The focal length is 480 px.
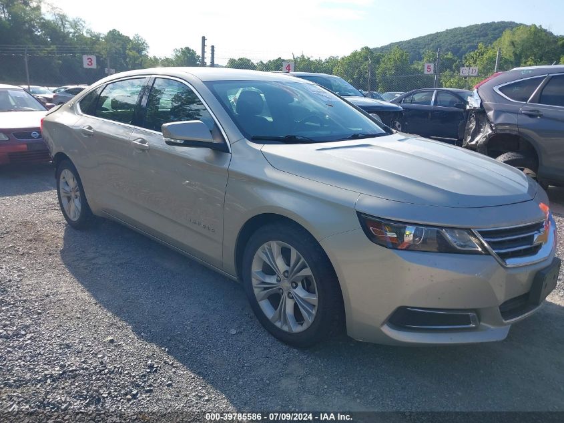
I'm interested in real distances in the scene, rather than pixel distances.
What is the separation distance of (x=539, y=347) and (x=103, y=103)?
4134 millimetres

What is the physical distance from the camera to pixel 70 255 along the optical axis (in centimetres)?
441

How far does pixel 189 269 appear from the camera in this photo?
4145 millimetres

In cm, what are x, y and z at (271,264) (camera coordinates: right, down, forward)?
(-6, 32, 297)

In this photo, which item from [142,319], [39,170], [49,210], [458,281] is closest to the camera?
[458,281]

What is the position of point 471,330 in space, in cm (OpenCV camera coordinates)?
(98, 62, 250)

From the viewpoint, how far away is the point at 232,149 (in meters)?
3.18

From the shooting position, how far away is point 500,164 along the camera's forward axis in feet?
11.0

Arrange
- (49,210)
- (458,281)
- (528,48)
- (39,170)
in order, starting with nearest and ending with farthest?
(458,281), (49,210), (39,170), (528,48)

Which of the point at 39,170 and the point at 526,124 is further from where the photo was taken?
the point at 39,170

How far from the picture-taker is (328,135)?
138 inches

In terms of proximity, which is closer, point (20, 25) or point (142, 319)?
point (142, 319)

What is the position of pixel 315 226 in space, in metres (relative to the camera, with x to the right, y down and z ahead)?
(0.18, 0.08, 2.62)

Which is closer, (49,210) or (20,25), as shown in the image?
(49,210)

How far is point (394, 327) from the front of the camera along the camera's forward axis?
2.51 metres

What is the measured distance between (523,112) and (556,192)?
5.06ft

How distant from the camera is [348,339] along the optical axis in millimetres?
3080

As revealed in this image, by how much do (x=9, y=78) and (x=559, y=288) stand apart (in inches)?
2129

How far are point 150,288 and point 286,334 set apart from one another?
136cm

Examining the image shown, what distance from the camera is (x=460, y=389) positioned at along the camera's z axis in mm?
2605

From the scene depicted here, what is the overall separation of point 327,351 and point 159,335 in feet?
3.52

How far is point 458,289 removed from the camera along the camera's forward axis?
2383 millimetres

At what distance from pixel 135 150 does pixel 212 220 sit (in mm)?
1096
